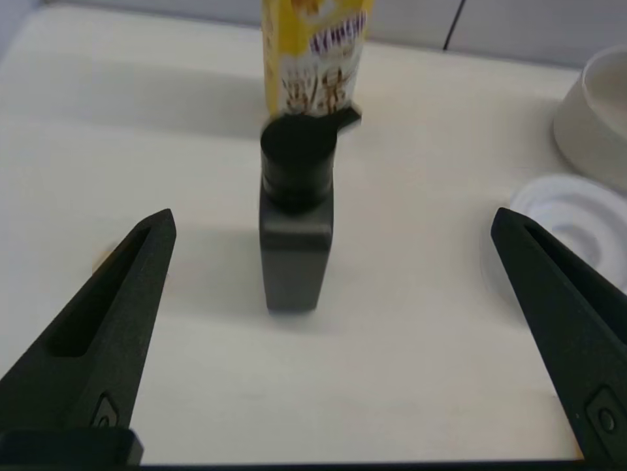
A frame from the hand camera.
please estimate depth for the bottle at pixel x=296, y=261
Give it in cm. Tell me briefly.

The camera is 21.5 cm from the bottle at pixel x=296, y=261.

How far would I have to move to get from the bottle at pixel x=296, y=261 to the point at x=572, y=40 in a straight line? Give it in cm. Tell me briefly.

Estimated: 37.1 cm.

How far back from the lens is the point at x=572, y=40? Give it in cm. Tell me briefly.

40.2 cm from the camera.

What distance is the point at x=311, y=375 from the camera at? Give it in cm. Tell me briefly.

Maybe 26.9 cm.

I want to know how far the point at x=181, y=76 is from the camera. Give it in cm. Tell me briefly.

Looks like 38.7 cm.

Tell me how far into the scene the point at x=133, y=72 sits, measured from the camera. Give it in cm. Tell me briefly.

Around 38.5 cm.

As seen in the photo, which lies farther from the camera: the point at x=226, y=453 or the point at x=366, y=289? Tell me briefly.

The point at x=366, y=289 is further.

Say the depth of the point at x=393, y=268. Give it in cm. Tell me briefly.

Estimated at 31.0 cm.

